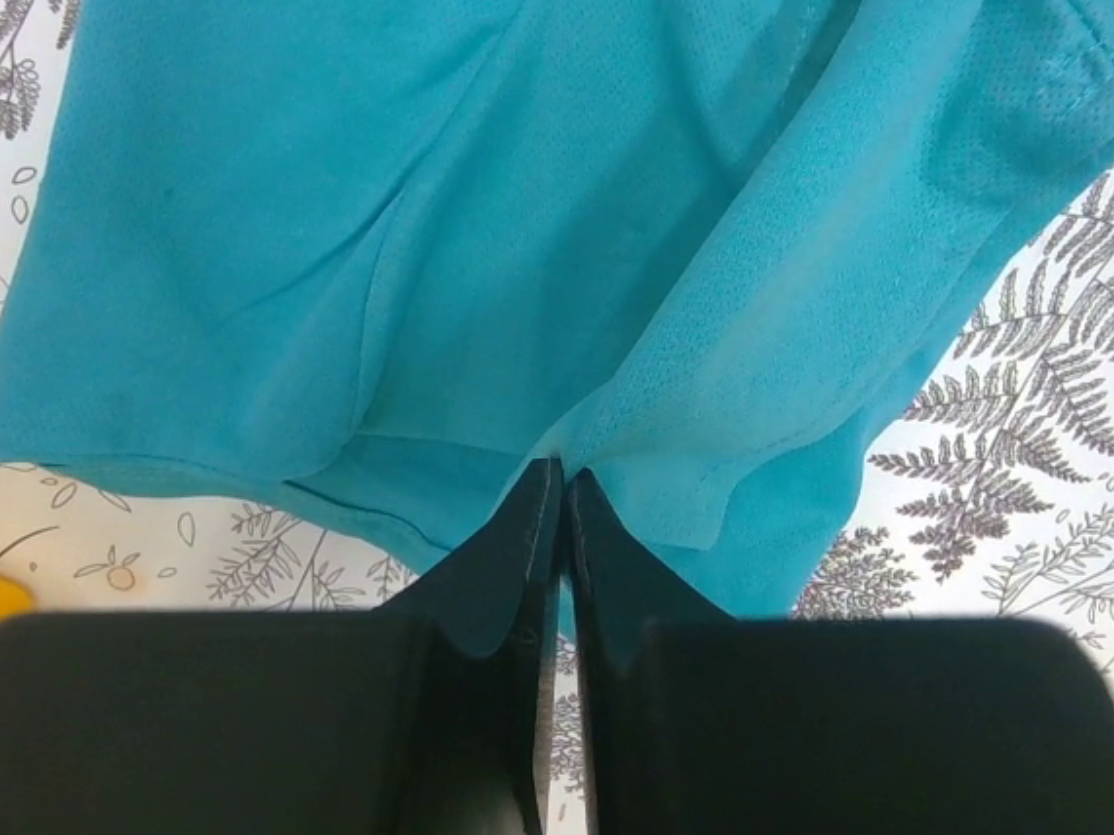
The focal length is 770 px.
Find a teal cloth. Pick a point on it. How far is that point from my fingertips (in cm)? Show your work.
Where the fingertips would meet: at (560, 480), depth ≈ 14.9 cm
Teal cloth: at (430, 199), depth ≈ 17.5 cm
Ahead = object depth − fingertip depth = 17.5 − 14.9 = 2.6 cm
Right of the fingertips ≈ -3.0 cm
Down from the fingertips ≈ -6.1 cm
Straight-line distance = √(ahead² + right² + down²) = √(2.6² + (-3.0)² + (-6.1)²) = 7.3 cm
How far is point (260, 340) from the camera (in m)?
0.187
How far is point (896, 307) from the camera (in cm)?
17.0
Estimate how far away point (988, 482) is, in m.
0.226
